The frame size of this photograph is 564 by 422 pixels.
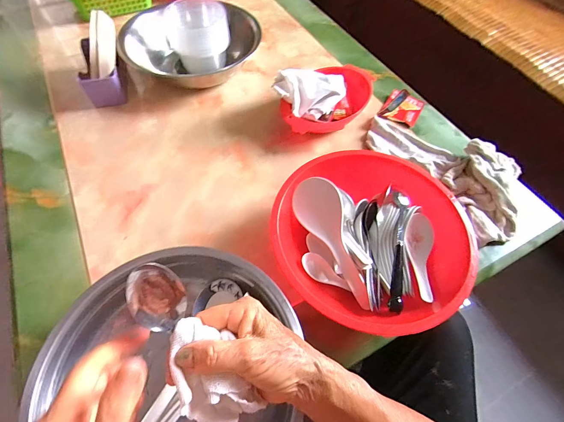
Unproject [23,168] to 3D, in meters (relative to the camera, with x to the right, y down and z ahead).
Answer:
(-0.434, -0.071, 0.497)

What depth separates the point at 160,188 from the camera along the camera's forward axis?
19.17 inches

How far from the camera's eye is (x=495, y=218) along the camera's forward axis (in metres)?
0.464

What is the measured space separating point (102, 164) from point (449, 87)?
3.477ft

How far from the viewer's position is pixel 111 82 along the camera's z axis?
54.6cm

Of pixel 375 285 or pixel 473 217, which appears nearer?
pixel 375 285

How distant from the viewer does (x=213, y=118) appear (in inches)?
22.55

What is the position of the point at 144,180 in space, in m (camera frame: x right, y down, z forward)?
(-0.229, -0.050, 0.494)

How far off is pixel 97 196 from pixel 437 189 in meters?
0.512

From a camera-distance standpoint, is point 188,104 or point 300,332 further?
point 188,104

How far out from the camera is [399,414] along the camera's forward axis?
0.261 metres

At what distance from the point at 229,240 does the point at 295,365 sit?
24.2 centimetres

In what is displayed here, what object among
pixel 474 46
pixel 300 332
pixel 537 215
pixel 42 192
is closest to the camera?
pixel 300 332

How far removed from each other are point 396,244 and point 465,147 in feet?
0.845

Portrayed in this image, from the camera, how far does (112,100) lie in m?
0.563

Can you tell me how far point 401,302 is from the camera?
353 millimetres

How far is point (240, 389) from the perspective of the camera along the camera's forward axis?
0.770ft

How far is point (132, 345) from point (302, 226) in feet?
0.809

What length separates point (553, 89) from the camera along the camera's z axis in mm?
770

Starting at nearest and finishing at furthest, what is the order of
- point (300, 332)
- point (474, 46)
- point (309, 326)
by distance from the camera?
point (300, 332), point (309, 326), point (474, 46)

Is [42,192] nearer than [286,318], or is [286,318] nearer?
[286,318]

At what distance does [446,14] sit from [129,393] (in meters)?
1.184

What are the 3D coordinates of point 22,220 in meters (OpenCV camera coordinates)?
(-0.392, 0.015, 0.448)
